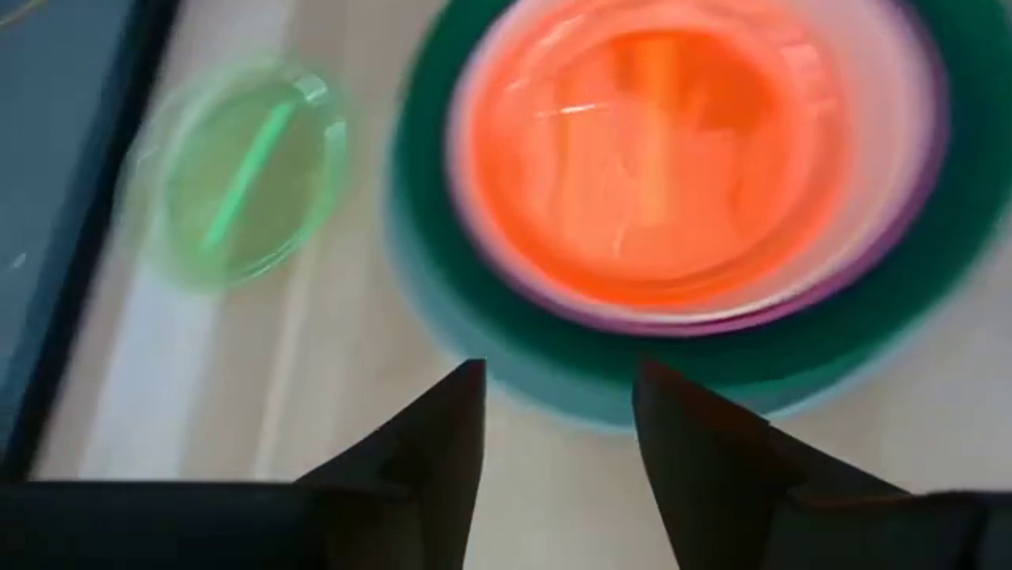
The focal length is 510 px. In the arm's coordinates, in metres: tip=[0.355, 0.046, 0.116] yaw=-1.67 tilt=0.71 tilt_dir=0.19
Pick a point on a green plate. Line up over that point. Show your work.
Green plate: at (767, 364)
Going straight down, the gripper lands at: (599, 419)
Error right in the picture: about 0.060 m
Error up in the picture: about 0.015 m
Picture right, in the arm's axes = (cos(yaw), sin(yaw)) = (cos(-1.67), sin(-1.67)) = (-0.099, -0.995)
Picture up, in the arm's axes = (-sin(yaw), cos(yaw)) = (0.995, -0.099)
Move = error right * picture right + error up * picture up = 0.060 * (-0.099, -0.995) + 0.015 * (0.995, -0.099) = (0.009, -0.061) m
Goal = tip + move = (0.355, 0.046) + (0.009, -0.061) = (0.364, -0.015) m
Distance to move = sqrt(0.009^2 + (-0.061)^2) = 0.062 m
Lined up to begin with (within 0.02 m)? 0.062 >= 0.02, so no
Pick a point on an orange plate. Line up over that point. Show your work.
Orange plate: at (652, 144)
Going straight down, the gripper lands at: (599, 419)
Error right in the picture: about 0.030 m
Error up in the picture: about 0.115 m
Picture right, in the arm's axes = (cos(yaw), sin(yaw)) = (cos(-1.67), sin(-1.67)) = (-0.099, -0.995)
Picture up, in the arm's axes = (-sin(yaw), cos(yaw)) = (0.995, -0.099)
Move = error right * picture right + error up * picture up = 0.030 * (-0.099, -0.995) + 0.115 * (0.995, -0.099) = (0.111, -0.041) m
Goal = tip + move = (0.355, 0.046) + (0.111, -0.041) = (0.466, 0.005) m
Distance to move = sqrt(0.111^2 + (-0.041)^2) = 0.118 m
Lined up to begin with (within 0.02 m)? 0.118 >= 0.02, so no
